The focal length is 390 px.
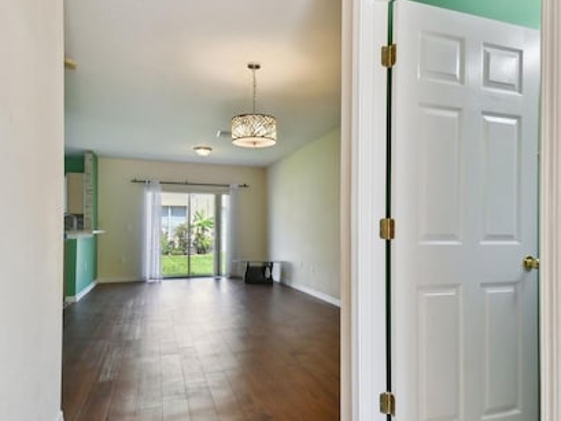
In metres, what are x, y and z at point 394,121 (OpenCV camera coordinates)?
(0.47, -0.36, 1.58)

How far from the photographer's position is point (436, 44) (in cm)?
164

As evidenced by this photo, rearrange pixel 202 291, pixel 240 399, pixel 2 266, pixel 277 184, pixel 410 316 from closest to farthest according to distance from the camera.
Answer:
pixel 2 266 < pixel 410 316 < pixel 240 399 < pixel 202 291 < pixel 277 184

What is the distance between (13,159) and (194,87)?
290cm

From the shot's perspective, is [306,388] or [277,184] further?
[277,184]

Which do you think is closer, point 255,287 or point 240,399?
point 240,399

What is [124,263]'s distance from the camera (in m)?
8.03

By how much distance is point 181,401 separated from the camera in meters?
2.35

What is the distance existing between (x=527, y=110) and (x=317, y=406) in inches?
76.5

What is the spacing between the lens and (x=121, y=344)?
11.8 feet

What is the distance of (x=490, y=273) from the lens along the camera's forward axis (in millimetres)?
1645

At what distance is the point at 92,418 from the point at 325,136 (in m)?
4.92

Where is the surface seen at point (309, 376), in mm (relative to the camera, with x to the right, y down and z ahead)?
(215, 1221, 2758)

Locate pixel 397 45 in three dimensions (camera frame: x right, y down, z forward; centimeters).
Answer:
(48, -66, 159)

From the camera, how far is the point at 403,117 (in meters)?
1.58

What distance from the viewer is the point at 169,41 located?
10.4 ft

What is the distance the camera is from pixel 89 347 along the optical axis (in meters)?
3.49

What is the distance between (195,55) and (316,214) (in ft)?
11.8

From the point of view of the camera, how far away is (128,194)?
809cm

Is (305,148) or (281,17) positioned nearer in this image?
(281,17)

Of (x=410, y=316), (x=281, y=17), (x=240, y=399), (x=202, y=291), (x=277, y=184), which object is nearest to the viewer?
(x=410, y=316)

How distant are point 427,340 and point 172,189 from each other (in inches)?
294

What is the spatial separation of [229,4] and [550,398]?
2722mm
